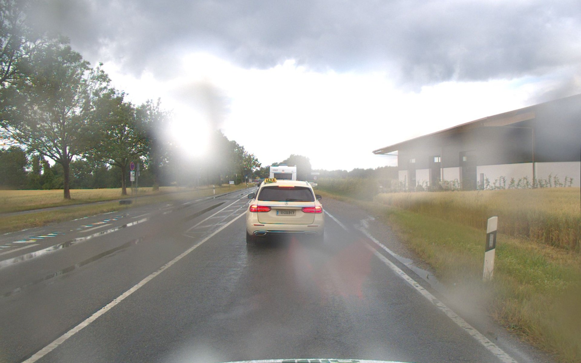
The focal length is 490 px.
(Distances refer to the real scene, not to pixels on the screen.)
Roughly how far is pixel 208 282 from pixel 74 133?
3343 centimetres

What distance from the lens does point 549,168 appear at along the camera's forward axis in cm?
4645

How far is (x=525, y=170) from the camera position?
4867cm

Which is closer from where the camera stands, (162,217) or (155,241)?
(155,241)

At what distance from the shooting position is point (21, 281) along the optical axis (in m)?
7.71

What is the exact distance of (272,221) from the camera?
1061 cm

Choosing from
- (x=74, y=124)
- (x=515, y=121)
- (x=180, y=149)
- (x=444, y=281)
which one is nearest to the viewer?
(x=444, y=281)

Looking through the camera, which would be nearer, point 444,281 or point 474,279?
point 474,279

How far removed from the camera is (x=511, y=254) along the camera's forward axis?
9.55 m

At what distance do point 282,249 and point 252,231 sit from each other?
2.43 feet

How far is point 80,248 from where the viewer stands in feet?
37.8

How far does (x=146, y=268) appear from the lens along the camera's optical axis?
27.5 ft

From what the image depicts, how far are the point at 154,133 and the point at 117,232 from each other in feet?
131

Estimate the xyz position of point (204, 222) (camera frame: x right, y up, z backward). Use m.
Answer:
(-3.30, -1.50, -17.65)

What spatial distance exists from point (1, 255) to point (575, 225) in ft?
45.1

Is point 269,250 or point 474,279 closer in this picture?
point 474,279

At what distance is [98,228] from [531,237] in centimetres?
1392

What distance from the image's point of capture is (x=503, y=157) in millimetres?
53568

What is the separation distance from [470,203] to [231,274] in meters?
14.0

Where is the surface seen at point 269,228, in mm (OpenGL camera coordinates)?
(-565, -1021, -10525)

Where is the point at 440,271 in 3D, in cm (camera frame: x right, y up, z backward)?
(239, -145, -806)

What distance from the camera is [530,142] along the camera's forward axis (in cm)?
4763

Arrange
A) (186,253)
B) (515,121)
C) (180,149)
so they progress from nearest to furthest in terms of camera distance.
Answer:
(186,253) → (515,121) → (180,149)
